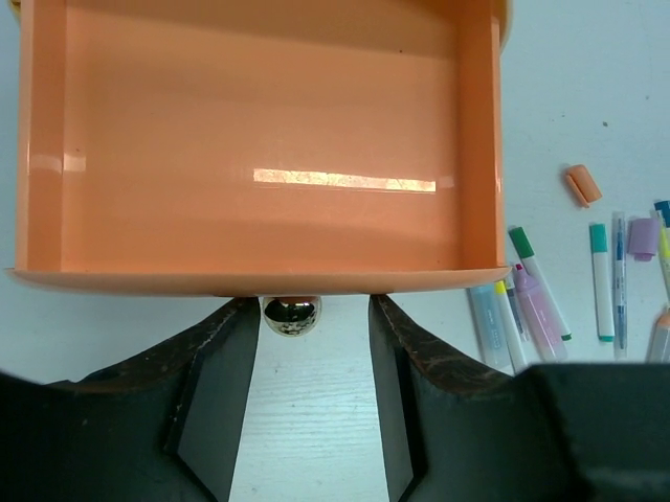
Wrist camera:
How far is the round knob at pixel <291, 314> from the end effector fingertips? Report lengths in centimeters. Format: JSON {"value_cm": 1}
